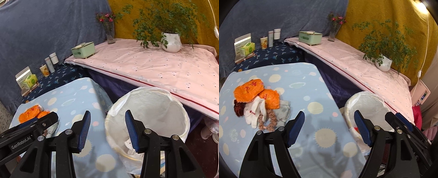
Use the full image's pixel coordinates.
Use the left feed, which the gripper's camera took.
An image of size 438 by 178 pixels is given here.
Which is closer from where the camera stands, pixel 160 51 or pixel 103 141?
pixel 103 141

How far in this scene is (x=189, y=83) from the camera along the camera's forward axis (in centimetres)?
27.8

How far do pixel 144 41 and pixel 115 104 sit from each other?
500mm

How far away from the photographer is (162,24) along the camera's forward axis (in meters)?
0.505

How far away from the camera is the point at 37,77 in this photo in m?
0.918

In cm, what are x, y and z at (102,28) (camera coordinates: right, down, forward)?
(-9.5, -81.5, 112.4)

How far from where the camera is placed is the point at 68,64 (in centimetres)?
106.3

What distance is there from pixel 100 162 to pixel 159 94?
288mm

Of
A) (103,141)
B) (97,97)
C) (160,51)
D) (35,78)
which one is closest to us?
(103,141)

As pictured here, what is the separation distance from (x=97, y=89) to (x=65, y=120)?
11.58 inches

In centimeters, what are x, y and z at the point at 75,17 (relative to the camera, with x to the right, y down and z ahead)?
(-40.5, -85.8, 86.7)

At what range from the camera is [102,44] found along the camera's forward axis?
45.48 inches

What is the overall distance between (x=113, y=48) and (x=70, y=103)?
677mm

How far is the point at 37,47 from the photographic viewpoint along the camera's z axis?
0.771 m

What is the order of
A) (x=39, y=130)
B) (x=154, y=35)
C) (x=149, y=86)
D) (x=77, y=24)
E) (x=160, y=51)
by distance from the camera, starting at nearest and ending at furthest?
(x=39, y=130)
(x=149, y=86)
(x=154, y=35)
(x=160, y=51)
(x=77, y=24)

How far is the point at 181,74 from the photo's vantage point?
0.331 meters

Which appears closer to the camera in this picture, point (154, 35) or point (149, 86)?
point (149, 86)

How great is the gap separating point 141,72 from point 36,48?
3.549 ft

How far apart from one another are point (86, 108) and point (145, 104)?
232mm

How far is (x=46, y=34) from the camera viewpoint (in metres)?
0.776

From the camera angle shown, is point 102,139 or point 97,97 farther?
point 97,97

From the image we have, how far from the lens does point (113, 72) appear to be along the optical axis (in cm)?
47.8

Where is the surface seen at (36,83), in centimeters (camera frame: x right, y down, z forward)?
(-74.4, -5.6, 78.7)
